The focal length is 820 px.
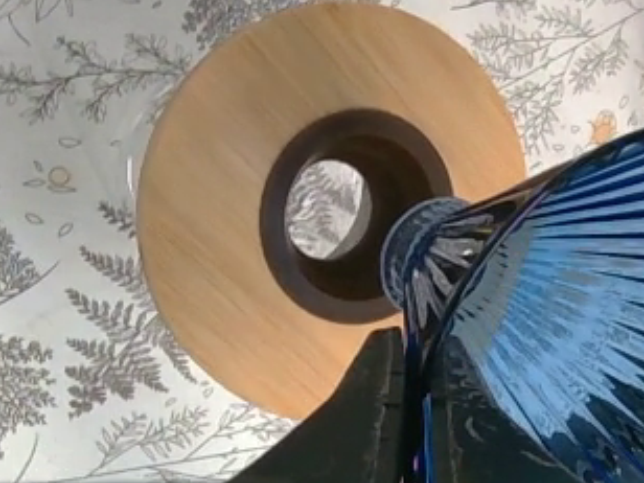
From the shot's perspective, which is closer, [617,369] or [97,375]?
[617,369]

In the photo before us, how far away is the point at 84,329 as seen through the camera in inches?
13.81

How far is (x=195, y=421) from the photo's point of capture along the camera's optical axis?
1.232 feet

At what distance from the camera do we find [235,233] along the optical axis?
218 millimetres

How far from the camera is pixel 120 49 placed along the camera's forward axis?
34.1 cm

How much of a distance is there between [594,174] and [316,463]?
87mm

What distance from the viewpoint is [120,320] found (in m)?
0.356

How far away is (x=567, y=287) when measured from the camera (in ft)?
0.585

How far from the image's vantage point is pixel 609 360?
0.179 meters

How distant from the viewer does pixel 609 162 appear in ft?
0.454

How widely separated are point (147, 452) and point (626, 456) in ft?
0.808

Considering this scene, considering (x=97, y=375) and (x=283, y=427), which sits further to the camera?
(x=283, y=427)

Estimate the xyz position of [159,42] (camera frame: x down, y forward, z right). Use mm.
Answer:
(-82, 347, -66)

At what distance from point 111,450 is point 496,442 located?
0.301 m

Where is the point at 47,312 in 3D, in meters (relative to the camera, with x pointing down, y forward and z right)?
(0.029, 0.344, -0.109)

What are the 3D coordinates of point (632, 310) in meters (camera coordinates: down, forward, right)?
(0.015, 0.175, 0.069)

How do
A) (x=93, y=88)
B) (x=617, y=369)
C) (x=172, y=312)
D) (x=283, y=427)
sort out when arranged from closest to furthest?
(x=617, y=369), (x=172, y=312), (x=93, y=88), (x=283, y=427)

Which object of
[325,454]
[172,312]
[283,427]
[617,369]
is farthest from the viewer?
[283,427]

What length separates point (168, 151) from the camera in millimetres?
209

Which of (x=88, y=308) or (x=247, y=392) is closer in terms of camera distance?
(x=247, y=392)

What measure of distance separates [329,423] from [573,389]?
0.102m

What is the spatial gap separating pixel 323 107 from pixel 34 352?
185 mm

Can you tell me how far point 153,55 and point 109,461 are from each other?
173 millimetres
